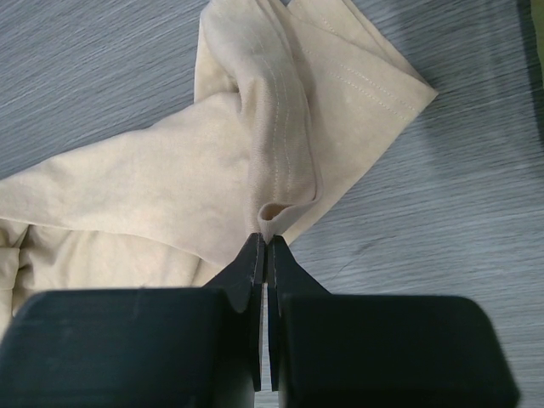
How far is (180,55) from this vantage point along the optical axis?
0.237 m

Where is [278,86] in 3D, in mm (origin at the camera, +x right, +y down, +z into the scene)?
(3, -65, 183)

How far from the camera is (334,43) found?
20.5 centimetres

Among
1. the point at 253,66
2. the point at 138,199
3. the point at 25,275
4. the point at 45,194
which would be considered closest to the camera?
the point at 253,66

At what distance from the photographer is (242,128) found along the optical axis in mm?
221

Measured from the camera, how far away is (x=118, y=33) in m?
0.249

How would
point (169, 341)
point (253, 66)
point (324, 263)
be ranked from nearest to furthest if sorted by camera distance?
1. point (169, 341)
2. point (253, 66)
3. point (324, 263)

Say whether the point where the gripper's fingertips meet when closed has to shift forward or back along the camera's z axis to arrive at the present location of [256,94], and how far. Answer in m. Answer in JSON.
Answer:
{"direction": "forward", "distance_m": 0.031}

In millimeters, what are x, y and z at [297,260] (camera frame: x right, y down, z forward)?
(17, 41, 240)

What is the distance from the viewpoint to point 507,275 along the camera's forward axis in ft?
0.660

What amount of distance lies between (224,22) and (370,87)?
0.316ft

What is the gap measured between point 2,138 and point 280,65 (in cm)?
27.8

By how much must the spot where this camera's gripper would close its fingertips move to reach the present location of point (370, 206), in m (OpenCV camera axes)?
(0.066, -0.016, 0.069)

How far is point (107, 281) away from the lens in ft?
0.973

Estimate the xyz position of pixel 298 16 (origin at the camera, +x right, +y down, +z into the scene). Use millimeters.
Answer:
(16, -118, 208)

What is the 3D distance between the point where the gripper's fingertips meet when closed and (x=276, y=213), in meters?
0.016

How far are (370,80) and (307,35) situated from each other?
49mm

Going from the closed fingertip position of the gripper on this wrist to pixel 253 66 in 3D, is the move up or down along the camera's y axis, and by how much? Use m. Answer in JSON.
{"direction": "up", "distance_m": 0.093}

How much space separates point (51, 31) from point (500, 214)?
35.4 centimetres

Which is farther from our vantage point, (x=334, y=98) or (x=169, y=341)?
(x=334, y=98)

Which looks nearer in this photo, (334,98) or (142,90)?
(334,98)

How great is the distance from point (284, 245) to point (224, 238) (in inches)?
5.04

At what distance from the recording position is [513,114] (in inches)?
7.28

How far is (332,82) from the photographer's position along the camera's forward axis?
0.689 ft

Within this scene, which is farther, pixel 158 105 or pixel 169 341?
pixel 158 105

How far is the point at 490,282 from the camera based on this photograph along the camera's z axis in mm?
205
